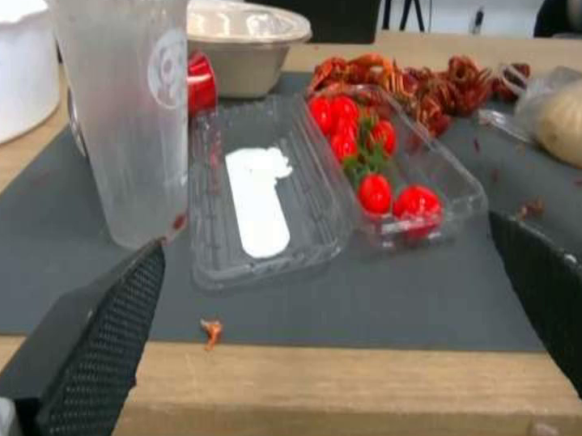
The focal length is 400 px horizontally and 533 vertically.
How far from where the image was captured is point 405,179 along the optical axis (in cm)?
33.1

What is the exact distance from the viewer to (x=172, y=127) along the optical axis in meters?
0.250

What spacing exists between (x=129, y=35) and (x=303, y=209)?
0.152m

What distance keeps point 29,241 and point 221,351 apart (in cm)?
16.0

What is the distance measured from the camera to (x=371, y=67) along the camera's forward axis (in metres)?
0.482

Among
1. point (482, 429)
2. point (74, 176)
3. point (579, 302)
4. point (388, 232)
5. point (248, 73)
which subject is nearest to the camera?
point (579, 302)

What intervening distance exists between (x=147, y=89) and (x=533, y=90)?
387mm

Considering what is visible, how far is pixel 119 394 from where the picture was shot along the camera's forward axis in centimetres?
9.0

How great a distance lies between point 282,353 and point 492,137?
12.96 inches

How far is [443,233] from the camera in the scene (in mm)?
290

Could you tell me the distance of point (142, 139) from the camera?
24.0cm

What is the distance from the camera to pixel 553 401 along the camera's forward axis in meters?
0.203

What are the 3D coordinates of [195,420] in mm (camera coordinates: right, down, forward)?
(-48, 76, 200)

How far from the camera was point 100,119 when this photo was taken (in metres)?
0.233

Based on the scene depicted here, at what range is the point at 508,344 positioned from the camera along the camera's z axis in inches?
8.90

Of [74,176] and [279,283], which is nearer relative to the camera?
[279,283]

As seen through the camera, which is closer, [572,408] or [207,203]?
[572,408]

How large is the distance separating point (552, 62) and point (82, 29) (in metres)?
0.721

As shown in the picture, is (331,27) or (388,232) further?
(331,27)

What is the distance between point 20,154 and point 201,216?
7.66 inches

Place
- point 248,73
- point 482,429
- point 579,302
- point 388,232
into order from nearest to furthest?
point 579,302 < point 482,429 < point 388,232 < point 248,73

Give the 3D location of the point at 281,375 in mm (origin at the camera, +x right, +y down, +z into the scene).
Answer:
(-5, 62, 208)

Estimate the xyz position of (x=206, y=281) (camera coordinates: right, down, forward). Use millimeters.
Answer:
(-53, 30, 246)
